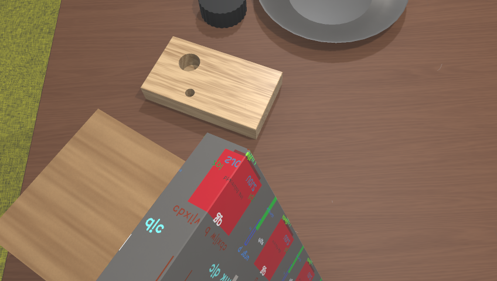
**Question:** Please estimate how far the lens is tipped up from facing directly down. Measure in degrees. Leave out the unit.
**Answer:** 26

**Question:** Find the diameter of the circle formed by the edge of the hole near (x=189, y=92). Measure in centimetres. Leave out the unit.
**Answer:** 1.0

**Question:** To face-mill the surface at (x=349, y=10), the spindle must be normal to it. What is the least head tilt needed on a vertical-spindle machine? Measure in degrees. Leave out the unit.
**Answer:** 0

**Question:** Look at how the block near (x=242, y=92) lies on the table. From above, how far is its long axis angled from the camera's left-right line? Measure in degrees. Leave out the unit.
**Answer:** 23

